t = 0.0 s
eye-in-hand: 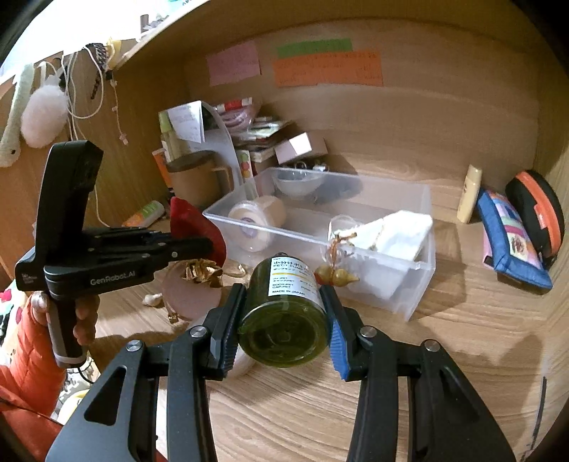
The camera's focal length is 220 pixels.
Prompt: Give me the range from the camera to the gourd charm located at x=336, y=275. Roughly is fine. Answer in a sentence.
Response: The camera is separated from the gourd charm located at x=336, y=275 by 7 inches.

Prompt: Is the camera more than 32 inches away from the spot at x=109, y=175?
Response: No.

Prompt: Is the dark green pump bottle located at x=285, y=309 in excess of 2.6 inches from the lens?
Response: Yes.

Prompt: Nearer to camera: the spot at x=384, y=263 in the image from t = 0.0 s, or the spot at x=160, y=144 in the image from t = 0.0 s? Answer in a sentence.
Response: Of the spot at x=384, y=263 in the image from t = 0.0 s and the spot at x=160, y=144 in the image from t = 0.0 s, the one in front from the camera's view is the spot at x=384, y=263 in the image from t = 0.0 s.

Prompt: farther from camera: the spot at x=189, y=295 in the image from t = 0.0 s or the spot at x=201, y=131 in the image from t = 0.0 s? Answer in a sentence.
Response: Of the spot at x=189, y=295 in the image from t = 0.0 s and the spot at x=201, y=131 in the image from t = 0.0 s, the one sitting further away is the spot at x=201, y=131 in the image from t = 0.0 s.

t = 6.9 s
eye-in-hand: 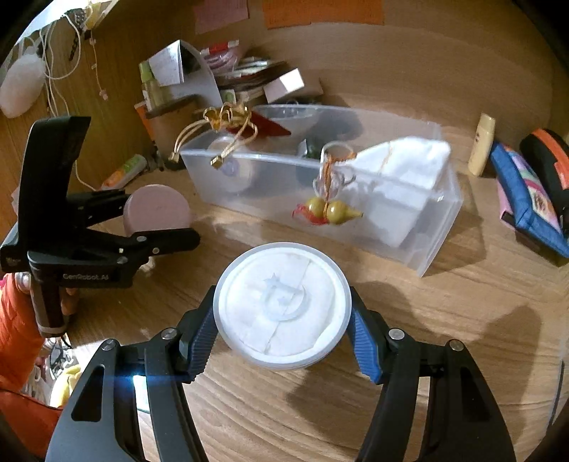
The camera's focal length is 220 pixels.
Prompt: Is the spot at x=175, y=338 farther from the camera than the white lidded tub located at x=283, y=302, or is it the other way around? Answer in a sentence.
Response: As for the spot at x=175, y=338 and the white lidded tub located at x=283, y=302, the farther away is the white lidded tub located at x=283, y=302.

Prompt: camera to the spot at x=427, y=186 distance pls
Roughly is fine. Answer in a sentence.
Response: By my estimate, the spot at x=427, y=186 is 5 inches from the camera.

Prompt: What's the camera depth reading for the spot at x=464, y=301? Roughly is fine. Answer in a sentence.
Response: The camera is separated from the spot at x=464, y=301 by 5 inches.

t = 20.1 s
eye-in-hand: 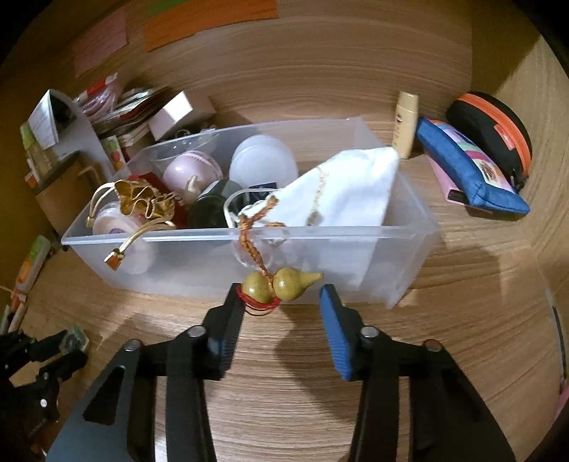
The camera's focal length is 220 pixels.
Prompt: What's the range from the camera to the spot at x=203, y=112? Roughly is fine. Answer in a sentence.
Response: The distance from the camera to the spot at x=203, y=112 is 10 inches.

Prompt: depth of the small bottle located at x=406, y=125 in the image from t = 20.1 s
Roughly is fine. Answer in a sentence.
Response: The distance from the camera to the small bottle located at x=406, y=125 in the image from t = 20.1 s is 9 inches.

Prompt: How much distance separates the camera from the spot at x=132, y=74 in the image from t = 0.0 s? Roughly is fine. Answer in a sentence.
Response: From where the picture was taken, the spot at x=132, y=74 in the image from t = 0.0 s is about 12 inches away.

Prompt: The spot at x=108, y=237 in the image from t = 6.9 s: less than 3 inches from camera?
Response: No.

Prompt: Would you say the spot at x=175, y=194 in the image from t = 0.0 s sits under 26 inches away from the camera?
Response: Yes.

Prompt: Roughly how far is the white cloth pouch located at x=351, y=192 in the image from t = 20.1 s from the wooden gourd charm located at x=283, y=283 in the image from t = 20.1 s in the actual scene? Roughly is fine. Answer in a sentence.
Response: The Euclidean distance from the white cloth pouch located at x=351, y=192 in the image from t = 20.1 s to the wooden gourd charm located at x=283, y=283 in the image from t = 20.1 s measures 2 inches.

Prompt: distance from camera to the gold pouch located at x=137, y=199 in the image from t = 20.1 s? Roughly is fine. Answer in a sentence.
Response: The camera is separated from the gold pouch located at x=137, y=199 in the image from t = 20.1 s by 5 inches.

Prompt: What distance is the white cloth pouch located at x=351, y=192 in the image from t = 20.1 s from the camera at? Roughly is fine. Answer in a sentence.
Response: The camera's distance to the white cloth pouch located at x=351, y=192 in the image from t = 20.1 s comes out to 4 inches.

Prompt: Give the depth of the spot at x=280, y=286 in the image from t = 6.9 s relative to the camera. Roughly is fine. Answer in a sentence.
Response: The spot at x=280, y=286 in the image from t = 6.9 s appears at a camera distance of 4 inches.

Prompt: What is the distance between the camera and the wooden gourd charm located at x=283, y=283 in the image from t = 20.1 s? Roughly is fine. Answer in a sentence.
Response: Measured from the camera, the wooden gourd charm located at x=283, y=283 in the image from t = 20.1 s is 4 inches away.

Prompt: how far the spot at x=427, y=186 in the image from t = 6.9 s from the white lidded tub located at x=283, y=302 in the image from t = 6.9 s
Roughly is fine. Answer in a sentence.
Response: Taking depth into account, the spot at x=427, y=186 in the image from t = 6.9 s and the white lidded tub located at x=283, y=302 in the image from t = 6.9 s are 5 inches apart.

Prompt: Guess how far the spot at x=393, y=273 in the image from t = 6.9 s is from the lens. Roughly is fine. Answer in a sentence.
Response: The spot at x=393, y=273 in the image from t = 6.9 s sits 6 inches from the camera.

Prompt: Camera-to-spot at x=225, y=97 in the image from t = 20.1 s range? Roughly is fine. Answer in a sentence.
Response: Along the camera's viewing axis, the spot at x=225, y=97 in the image from t = 20.1 s is 11 inches out.

